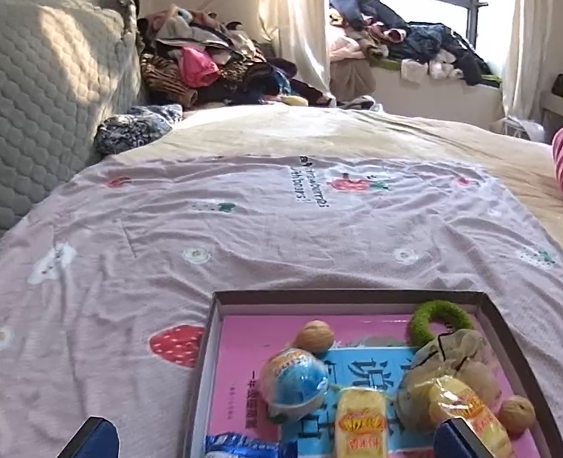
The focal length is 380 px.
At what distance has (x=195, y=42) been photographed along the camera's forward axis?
1627mm

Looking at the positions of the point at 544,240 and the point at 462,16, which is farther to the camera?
the point at 462,16

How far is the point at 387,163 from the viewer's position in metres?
0.832

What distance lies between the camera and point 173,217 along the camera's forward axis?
0.572 m

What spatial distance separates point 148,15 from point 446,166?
1.801 m

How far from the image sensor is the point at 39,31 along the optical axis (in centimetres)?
79.1

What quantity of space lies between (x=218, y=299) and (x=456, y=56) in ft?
9.340

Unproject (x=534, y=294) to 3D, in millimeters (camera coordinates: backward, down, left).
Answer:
(-421, 69, -338)

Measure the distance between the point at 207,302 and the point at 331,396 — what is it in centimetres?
17.9

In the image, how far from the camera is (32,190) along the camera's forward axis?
2.446 ft

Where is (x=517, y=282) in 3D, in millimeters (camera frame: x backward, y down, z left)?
(-444, 57, -323)

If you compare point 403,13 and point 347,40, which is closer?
point 347,40

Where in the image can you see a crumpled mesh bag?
(454, 357)

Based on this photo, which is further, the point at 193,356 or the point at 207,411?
the point at 193,356

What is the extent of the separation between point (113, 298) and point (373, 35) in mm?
2709

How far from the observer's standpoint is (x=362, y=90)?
2.519 m

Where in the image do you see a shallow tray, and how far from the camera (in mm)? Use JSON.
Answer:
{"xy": [204, 357], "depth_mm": 314}

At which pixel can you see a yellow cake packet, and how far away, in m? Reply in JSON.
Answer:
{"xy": [360, 438], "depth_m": 0.236}

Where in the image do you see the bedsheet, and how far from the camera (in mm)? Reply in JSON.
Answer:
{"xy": [286, 234], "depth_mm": 521}

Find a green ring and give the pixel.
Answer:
(442, 314)

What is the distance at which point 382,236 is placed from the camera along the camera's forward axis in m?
0.522

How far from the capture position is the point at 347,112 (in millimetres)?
1471

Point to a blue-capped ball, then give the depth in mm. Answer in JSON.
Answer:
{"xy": [295, 385], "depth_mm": 254}
